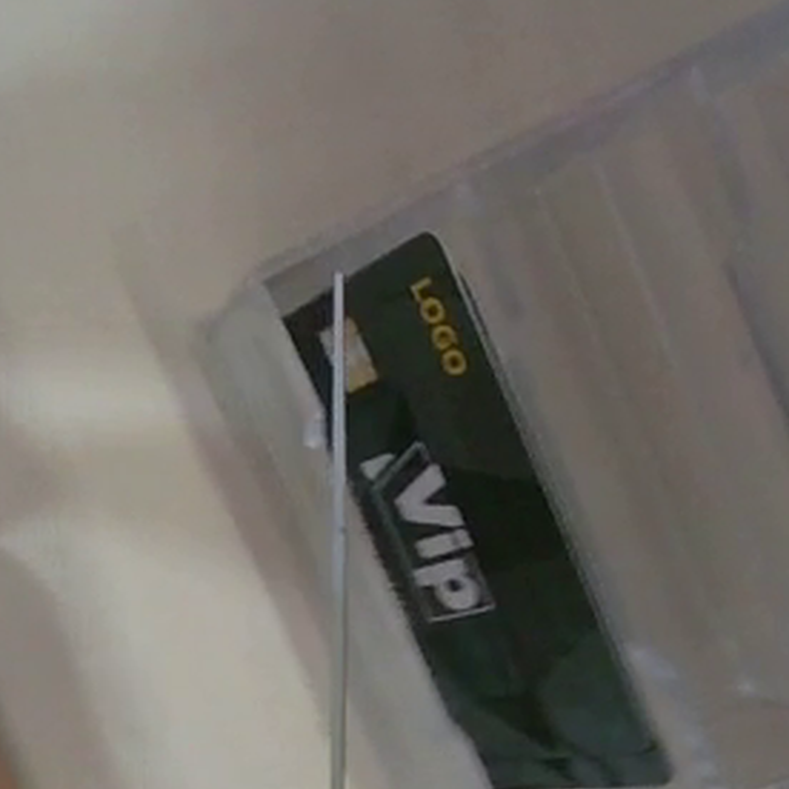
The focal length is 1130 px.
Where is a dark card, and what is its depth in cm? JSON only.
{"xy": [495, 576], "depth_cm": 17.6}
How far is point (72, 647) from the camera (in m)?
0.222
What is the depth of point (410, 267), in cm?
16.6
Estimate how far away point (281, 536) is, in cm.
21.7
